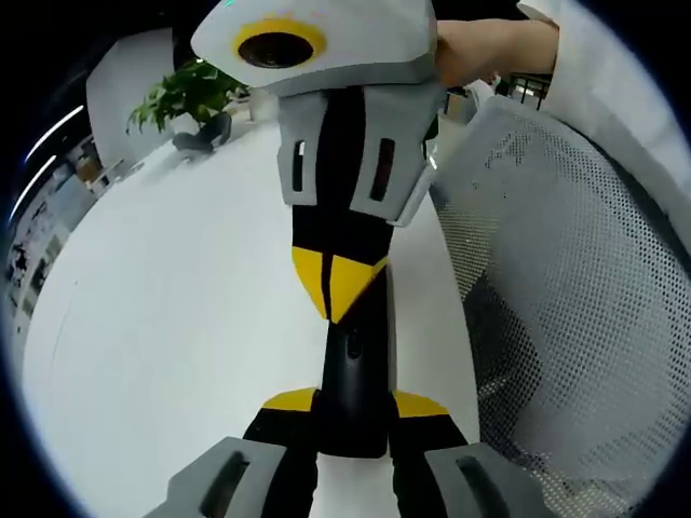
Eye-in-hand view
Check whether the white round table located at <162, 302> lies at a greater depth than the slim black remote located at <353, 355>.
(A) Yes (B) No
(A) Yes
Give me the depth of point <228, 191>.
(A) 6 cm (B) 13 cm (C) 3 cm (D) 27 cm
(D) 27 cm
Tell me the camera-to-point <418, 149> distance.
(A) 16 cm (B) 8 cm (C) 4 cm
(B) 8 cm
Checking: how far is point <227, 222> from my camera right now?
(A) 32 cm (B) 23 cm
(B) 23 cm
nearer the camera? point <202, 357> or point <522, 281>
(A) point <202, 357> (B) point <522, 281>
(A) point <202, 357>
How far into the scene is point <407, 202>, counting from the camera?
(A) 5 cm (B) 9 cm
(B) 9 cm
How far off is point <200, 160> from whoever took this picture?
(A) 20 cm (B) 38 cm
(B) 38 cm
